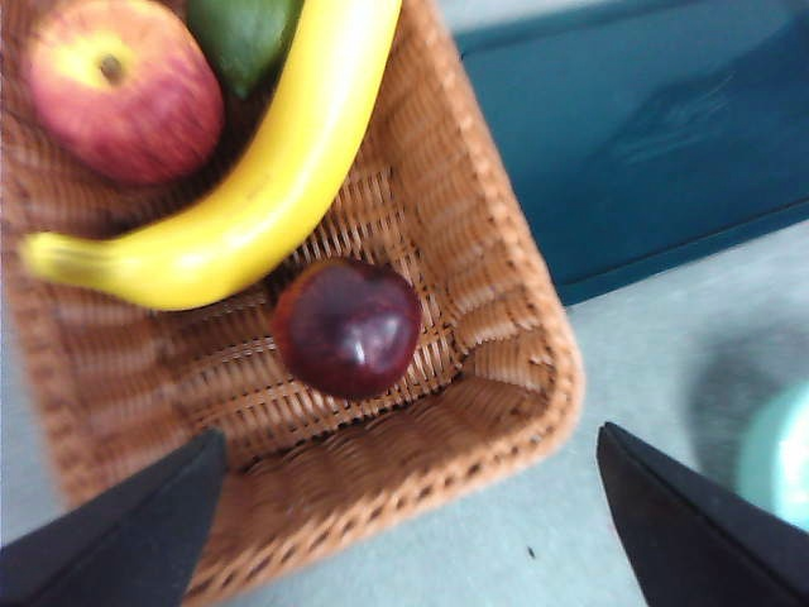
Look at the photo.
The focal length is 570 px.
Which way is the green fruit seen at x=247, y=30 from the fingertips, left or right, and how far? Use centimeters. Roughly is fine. About 7 cm left, I think.
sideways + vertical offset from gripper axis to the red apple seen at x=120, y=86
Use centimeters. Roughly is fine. To center the red apple seen at x=120, y=86 on the tool axis, the gripper moves 11 cm left and 7 cm up.
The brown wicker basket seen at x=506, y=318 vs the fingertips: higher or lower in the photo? In the photo, the brown wicker basket seen at x=506, y=318 appears higher than the fingertips.
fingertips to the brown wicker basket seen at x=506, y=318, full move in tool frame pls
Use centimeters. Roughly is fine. Move 4 cm right, 2 cm down and 13 cm forward.
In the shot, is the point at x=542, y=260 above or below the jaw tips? The point at x=542, y=260 appears above the jaw tips in the shot.
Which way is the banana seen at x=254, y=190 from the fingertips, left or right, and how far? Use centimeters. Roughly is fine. About 7 cm left, I think.
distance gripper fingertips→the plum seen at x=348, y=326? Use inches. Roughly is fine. About 4 in from the plum seen at x=348, y=326.
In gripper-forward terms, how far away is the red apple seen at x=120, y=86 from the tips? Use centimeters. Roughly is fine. Approx. 12 cm.
